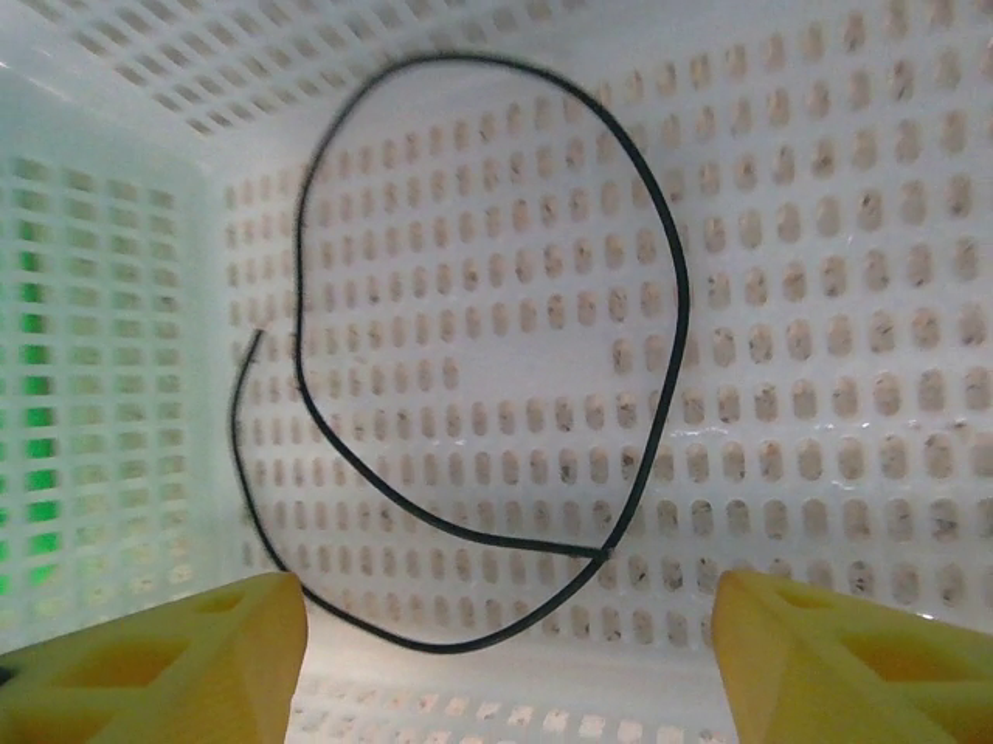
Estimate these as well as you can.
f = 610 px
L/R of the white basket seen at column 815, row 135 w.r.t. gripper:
right
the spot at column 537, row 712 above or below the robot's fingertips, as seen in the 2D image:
below
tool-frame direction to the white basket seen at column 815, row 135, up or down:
up
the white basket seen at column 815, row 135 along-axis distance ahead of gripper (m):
0.102
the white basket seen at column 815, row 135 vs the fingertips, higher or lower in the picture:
higher
